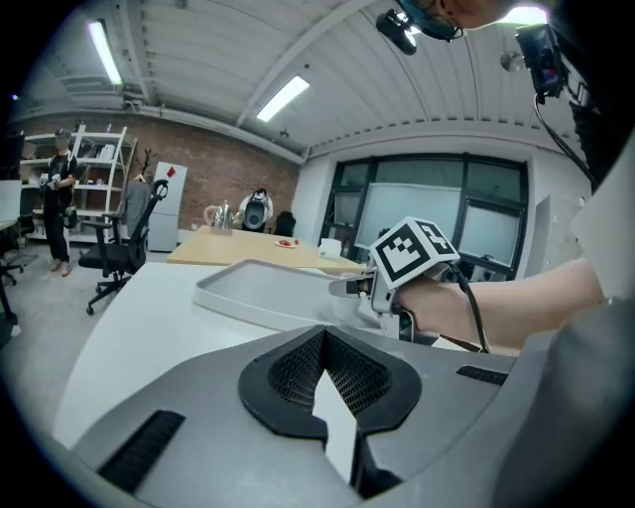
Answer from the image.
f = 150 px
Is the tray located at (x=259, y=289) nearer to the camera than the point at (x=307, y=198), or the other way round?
The tray located at (x=259, y=289)
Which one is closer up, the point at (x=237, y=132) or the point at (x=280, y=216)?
The point at (x=237, y=132)
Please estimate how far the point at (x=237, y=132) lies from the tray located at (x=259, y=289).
3.58 metres
